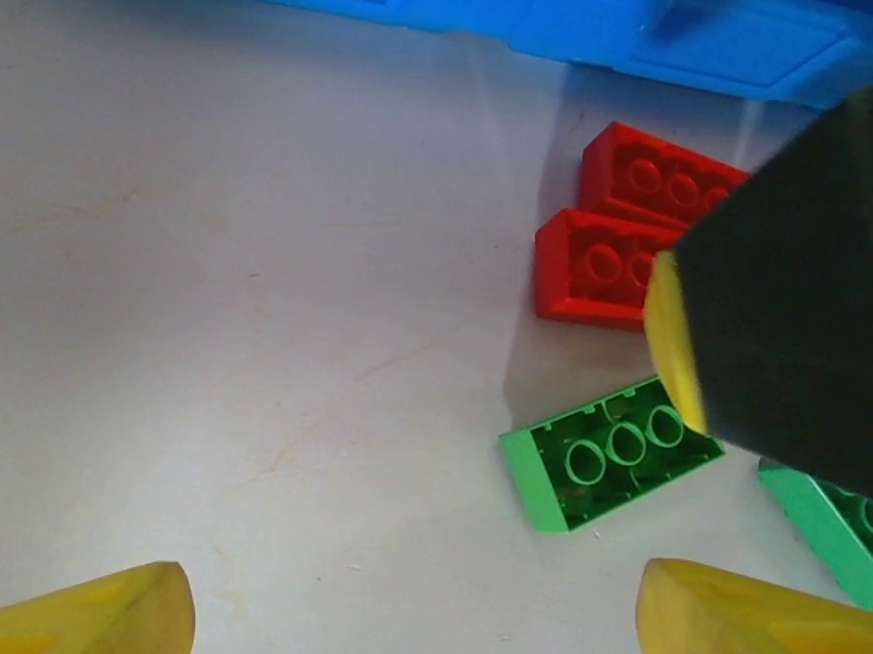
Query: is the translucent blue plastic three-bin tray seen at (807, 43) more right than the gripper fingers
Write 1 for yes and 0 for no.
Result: 1
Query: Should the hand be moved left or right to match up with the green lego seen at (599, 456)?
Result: right
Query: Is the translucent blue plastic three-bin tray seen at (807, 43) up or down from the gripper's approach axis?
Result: up
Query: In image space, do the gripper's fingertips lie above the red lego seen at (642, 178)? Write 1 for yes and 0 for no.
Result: 0
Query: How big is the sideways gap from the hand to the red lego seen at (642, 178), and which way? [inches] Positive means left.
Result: -3.1
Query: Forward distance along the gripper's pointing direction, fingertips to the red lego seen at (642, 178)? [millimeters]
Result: 151
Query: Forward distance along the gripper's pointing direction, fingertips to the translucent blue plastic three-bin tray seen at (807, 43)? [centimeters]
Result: 17.3
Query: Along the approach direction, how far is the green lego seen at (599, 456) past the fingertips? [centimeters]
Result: 8.4
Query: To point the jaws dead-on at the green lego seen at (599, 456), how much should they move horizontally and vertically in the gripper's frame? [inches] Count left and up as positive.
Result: (-2.2, -1.3)
